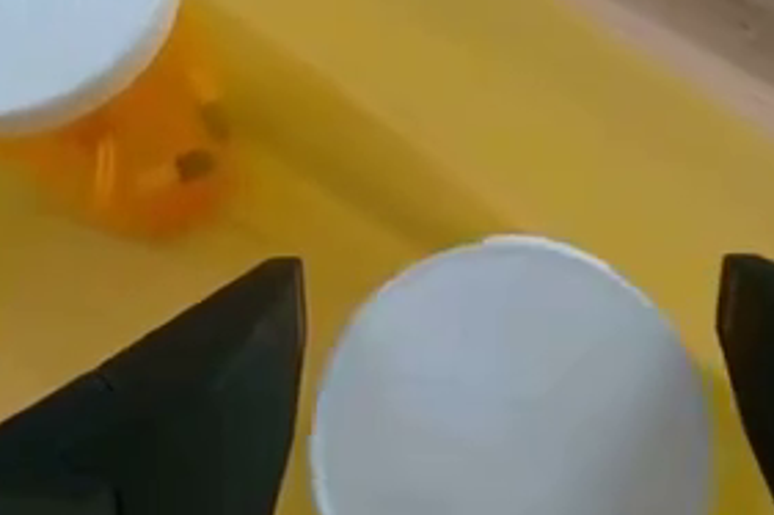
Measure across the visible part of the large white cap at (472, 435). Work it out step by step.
True size ~ 4.1 cm
Edges: (309, 435), (712, 435)
Size in pixels = 712 - 309 = 403 px
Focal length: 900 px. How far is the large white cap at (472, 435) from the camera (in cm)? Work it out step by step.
Depth = focal length * true size / size in pixels = 900 * 4.1 / 403 = 9.2 cm
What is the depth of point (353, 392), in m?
0.09
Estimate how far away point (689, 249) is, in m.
0.17
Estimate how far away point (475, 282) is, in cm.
9.7
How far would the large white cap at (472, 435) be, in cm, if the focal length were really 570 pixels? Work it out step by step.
Depth = focal length * true size / size in pixels = 570 * 4.1 / 403 = 5.8 cm
